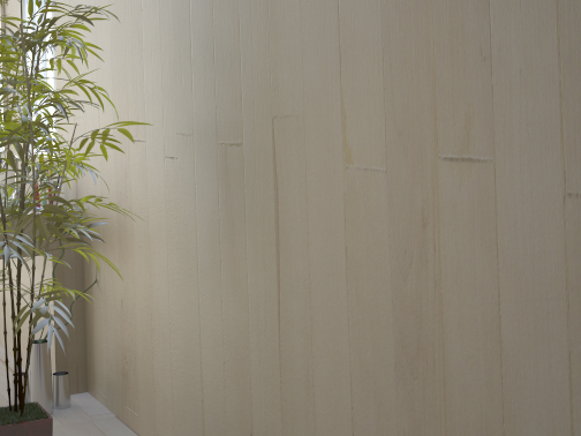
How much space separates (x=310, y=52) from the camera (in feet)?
8.16

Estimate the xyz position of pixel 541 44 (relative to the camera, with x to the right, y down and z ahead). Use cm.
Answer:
(44, -30, 177)

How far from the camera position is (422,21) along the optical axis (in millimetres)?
2065

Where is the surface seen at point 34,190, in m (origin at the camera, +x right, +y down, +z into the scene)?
(-0.77, -0.08, 3.06)

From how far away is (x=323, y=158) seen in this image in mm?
2477

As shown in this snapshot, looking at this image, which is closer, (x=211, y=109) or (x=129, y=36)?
(x=211, y=109)

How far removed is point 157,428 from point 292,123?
5.00ft

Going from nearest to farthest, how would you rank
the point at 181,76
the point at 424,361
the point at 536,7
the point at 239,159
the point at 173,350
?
the point at 536,7 → the point at 424,361 → the point at 239,159 → the point at 181,76 → the point at 173,350

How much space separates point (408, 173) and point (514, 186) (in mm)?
336

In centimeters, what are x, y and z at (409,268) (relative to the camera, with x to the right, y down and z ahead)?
(25, 10, 219)

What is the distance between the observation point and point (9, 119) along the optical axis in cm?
309

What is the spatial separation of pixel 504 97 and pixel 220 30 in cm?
128

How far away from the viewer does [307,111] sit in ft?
8.30

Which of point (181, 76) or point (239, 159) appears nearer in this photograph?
point (239, 159)

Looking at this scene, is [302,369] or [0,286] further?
[0,286]

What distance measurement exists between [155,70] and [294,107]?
3.34 feet

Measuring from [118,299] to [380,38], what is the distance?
210 centimetres

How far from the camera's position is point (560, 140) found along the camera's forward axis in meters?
1.75

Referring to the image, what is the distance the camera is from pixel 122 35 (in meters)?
3.74

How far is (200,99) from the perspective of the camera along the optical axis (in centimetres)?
313

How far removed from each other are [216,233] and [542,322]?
4.68 ft

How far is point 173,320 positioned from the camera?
11.4ft

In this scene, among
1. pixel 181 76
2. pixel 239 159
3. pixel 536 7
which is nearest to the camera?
pixel 536 7
